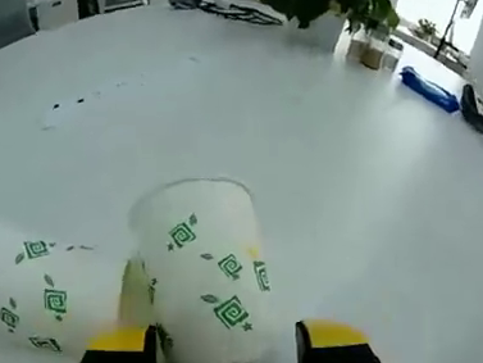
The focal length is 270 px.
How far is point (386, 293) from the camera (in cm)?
16.9
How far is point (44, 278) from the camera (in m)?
0.09
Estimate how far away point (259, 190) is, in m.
0.22
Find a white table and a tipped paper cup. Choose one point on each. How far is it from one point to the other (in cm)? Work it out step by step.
White table: pixel (347, 186), depth ≈ 23.9 cm
Tipped paper cup: pixel (200, 268), depth ≈ 9.4 cm
Gap in the image plane ≈ 13.1 cm
Depth gap = 23.9 - 9.4 = 14.5 cm
Distance = √(gap in the image plane² + depth gap²) = √(13.1² + 14.5²) = 19.5 cm
